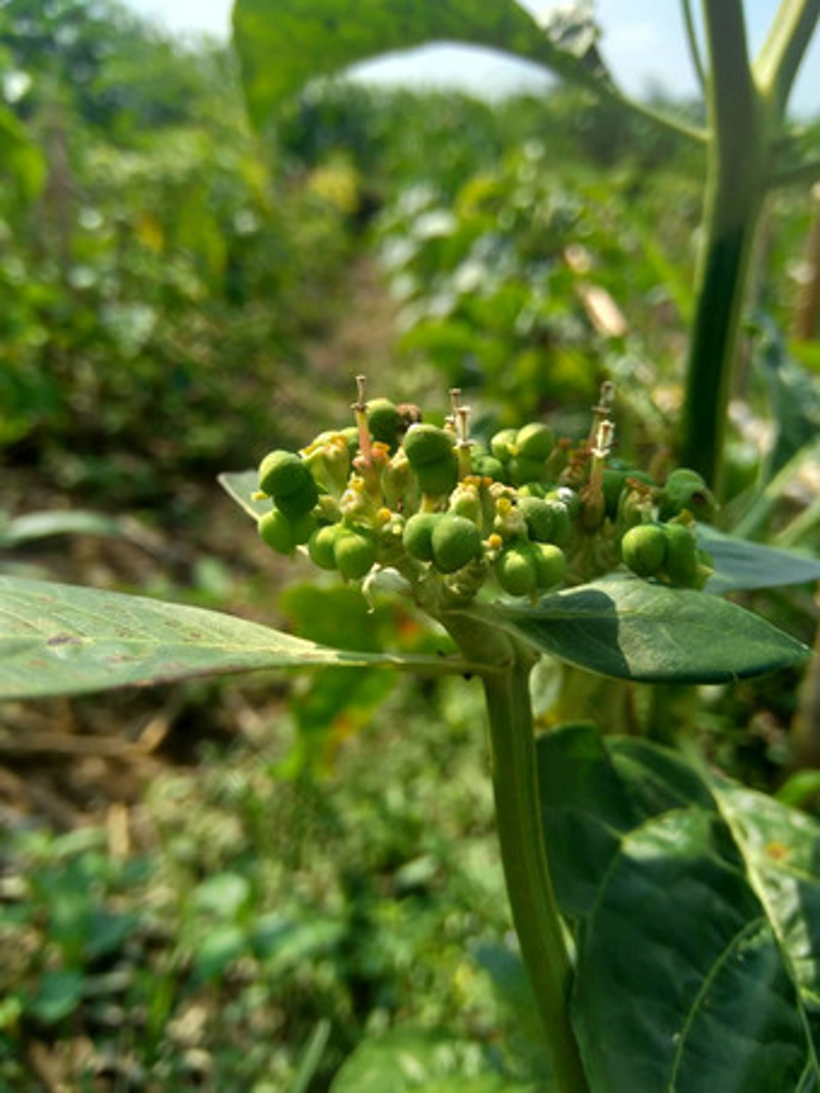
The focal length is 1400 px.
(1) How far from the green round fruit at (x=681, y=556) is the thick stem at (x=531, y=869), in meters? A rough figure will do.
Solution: 0.03 meters.
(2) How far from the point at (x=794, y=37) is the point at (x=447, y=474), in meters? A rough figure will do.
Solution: 0.08 meters.
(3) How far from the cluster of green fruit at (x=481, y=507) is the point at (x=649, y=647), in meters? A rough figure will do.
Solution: 0.02 meters.
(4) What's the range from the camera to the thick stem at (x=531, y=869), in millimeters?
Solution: 124 millimeters.
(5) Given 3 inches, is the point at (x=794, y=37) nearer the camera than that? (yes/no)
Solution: No.
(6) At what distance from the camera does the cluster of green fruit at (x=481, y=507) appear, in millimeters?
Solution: 120 millimeters.
